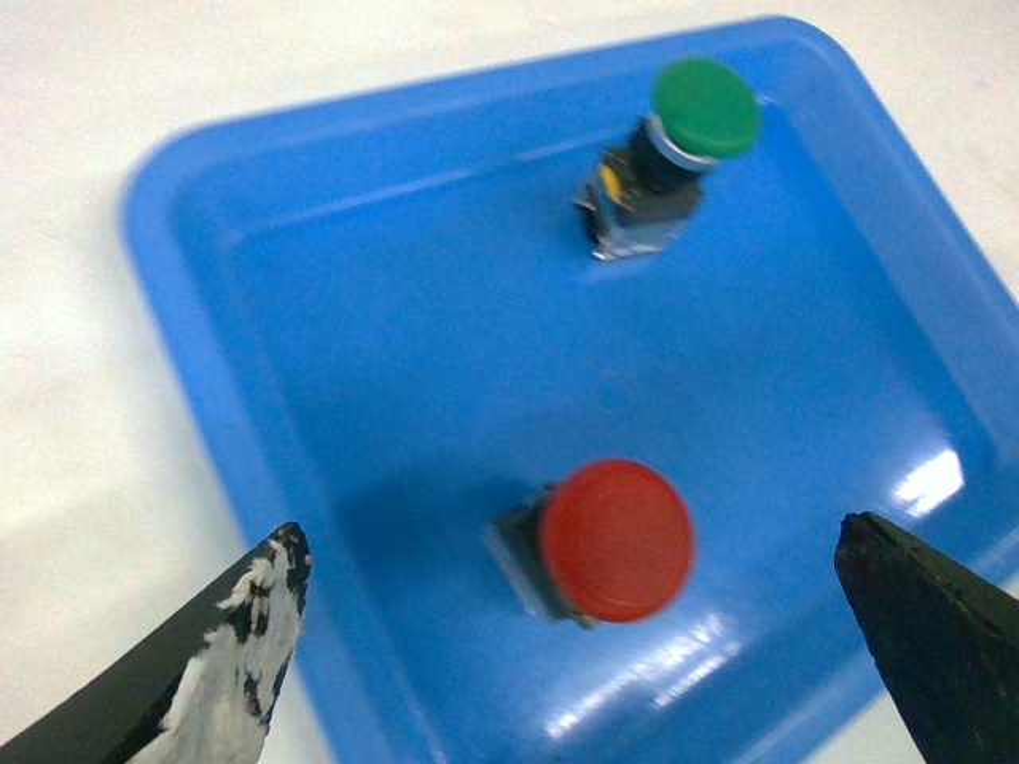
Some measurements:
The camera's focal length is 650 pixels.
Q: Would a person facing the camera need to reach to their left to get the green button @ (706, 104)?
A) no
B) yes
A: B)
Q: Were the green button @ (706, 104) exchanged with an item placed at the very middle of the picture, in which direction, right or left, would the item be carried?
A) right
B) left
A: A)
